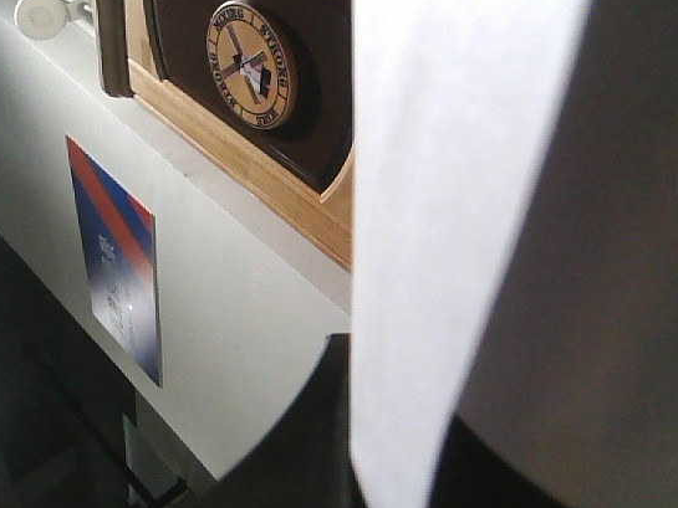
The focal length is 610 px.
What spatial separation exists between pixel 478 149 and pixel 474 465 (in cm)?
4.0

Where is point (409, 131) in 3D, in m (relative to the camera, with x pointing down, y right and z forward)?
(-0.012, 0.007, 0.059)

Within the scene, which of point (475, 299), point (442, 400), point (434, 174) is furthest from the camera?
point (442, 400)

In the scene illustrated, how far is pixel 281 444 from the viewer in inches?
3.16

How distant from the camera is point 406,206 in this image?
6.1 cm

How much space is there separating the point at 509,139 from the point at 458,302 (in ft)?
0.056

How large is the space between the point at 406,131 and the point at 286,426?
0.148 feet

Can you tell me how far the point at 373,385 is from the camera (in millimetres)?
102

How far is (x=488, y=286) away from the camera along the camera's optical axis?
9.2cm

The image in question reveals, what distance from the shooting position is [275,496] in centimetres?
6.8

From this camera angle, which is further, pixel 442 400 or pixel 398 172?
pixel 442 400

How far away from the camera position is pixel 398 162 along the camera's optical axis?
0.061m

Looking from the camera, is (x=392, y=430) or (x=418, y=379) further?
(x=418, y=379)

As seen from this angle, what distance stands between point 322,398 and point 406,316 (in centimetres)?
3.3

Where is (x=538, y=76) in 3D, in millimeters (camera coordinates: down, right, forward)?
(-21, 23, 71)

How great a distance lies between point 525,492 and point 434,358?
17 millimetres

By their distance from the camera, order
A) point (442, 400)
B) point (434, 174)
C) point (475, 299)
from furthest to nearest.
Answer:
point (442, 400)
point (475, 299)
point (434, 174)

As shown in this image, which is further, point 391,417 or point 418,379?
point 418,379

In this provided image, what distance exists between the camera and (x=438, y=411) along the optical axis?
0.089 m

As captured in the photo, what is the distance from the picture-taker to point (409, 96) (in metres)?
0.061

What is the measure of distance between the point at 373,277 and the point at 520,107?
0.074 feet

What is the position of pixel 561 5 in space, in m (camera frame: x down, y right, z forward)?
(-0.030, 0.026, 0.072)

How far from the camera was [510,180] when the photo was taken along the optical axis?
0.199 ft
